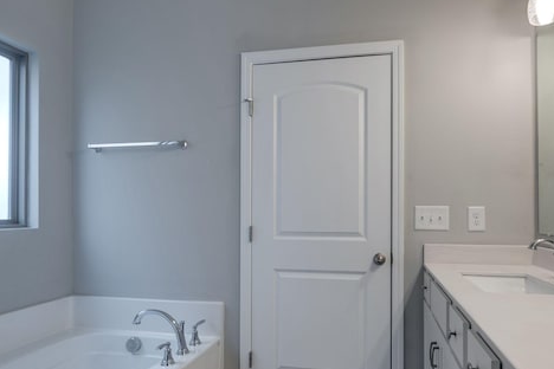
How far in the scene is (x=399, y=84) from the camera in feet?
5.64

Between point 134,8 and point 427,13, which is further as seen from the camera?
point 134,8

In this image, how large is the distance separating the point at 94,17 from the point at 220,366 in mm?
2295

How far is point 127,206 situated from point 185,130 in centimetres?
59

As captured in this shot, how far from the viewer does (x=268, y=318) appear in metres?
1.81

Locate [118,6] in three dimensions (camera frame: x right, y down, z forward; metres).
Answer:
(-0.98, -1.11, 2.20)

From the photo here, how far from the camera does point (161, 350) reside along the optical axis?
1.82m

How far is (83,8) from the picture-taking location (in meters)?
2.26

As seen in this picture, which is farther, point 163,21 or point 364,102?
point 163,21

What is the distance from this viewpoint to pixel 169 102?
206cm

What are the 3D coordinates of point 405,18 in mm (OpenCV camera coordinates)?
(700, -893, 1769)

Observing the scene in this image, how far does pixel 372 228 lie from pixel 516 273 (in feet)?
2.25

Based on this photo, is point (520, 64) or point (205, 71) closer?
point (520, 64)

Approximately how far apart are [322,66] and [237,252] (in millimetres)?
1154

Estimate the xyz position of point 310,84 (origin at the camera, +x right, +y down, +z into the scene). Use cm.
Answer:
(20, -55, 184)

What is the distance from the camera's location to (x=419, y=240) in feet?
5.48

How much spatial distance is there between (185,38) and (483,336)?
211 cm

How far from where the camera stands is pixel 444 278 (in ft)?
4.12

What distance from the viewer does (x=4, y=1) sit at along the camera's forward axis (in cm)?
189

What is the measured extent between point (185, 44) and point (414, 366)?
2.25 meters

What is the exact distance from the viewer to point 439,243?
164 centimetres
